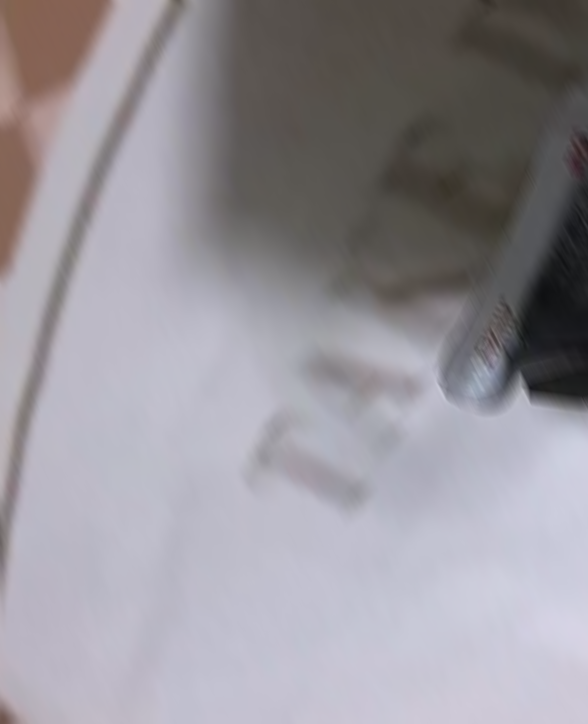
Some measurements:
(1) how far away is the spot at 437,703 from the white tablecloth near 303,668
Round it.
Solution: 0.04 metres
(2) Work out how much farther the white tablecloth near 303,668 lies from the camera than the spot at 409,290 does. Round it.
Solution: 0.03 metres
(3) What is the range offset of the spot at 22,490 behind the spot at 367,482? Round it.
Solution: 0.05 metres
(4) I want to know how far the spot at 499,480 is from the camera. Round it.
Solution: 0.15 metres
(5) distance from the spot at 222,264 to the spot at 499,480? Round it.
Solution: 0.09 metres
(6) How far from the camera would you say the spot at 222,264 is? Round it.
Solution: 0.17 metres
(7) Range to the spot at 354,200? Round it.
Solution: 0.15 metres
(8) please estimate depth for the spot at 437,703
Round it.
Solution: 0.17 metres
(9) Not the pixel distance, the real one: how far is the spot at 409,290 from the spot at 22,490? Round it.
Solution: 0.16 metres
